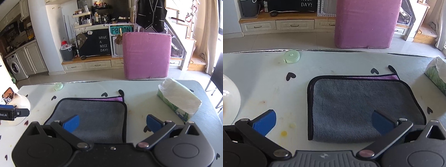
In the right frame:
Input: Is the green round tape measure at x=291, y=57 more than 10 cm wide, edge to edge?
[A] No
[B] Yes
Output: [A] No
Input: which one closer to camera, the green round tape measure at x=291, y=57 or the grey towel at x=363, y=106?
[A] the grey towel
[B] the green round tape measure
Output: [A] the grey towel
